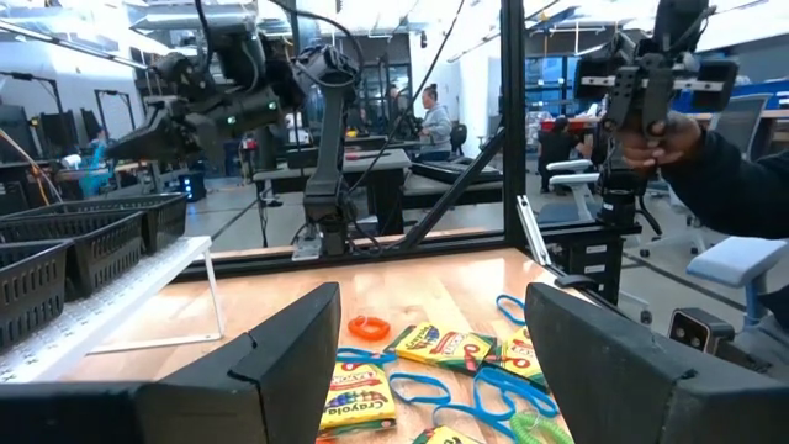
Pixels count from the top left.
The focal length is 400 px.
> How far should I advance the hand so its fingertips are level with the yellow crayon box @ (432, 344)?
11.3 in or so.
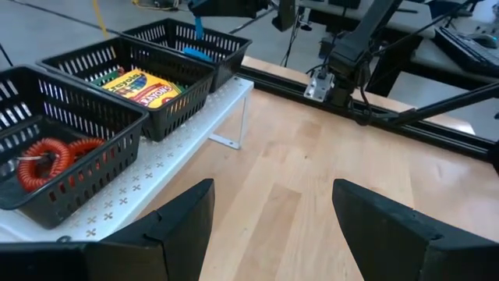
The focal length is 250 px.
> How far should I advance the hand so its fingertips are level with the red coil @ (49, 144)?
4.2 in or so.
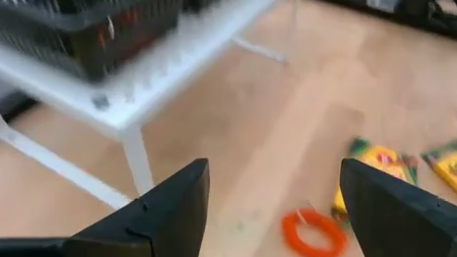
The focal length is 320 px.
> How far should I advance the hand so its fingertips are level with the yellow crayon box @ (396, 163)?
8.1 in or so.
